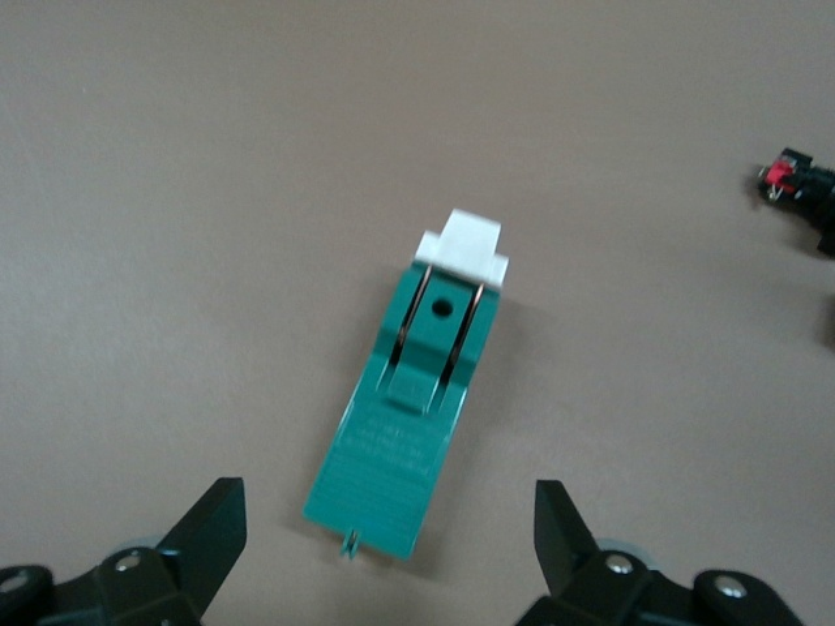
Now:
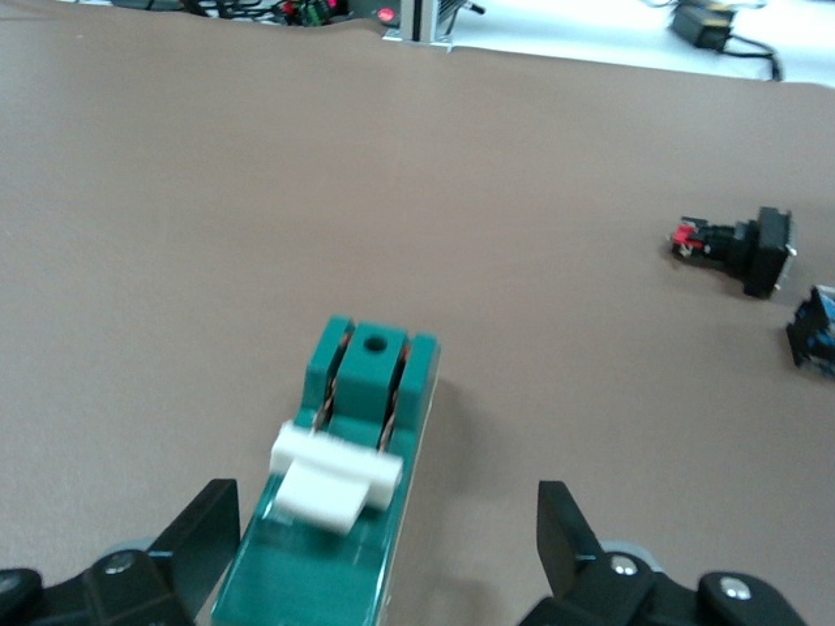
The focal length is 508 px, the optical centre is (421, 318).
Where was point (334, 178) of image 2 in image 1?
[411, 40]
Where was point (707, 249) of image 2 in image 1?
[798, 195]
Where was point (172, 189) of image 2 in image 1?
[238, 41]
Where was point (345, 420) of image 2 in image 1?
[410, 368]
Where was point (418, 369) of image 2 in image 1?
[478, 337]
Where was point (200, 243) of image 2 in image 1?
[271, 122]
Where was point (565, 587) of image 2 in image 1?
on the gripper
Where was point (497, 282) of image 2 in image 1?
[566, 205]
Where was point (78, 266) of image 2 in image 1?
[156, 141]
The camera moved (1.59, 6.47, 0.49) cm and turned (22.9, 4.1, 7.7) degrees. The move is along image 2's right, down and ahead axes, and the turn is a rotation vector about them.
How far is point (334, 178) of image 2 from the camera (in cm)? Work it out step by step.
In image 1: (411, 40)
Lens distortion: small
With the camera's turn undone = (411, 40) rotated by (-22.9, -4.1, -7.7) degrees = (357, 271)
Disparity in y = 271 − 178 = 93 px
Pixels from centre = 271 − 318 = -47 px
Depth = (focal length × move down − pixels from centre × move ahead) / disparity = (508 × 6.47 − (-47) × 0.49) / 93 = (3286.76 − (-23.03)) / 93 = 3309.79 / 93 = 35.6 cm
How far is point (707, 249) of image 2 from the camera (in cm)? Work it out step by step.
In image 1: (798, 195)
Lens distortion: small
With the camera's turn undone = (798, 195) rotated by (-22.9, -4.1, -7.7) degrees = (729, 358)
Disparity in y = 358 − 249 = 109 px
Pixels from centre = 358 − 318 = 40 px
Depth = (focal length × move down − pixels from centre × move ahead) / disparity = (508 × 6.47 − 40 × 0.49) / 109 = (3286.76 − 19.6) / 109 = 3267.16 / 109 = 30.0 cm
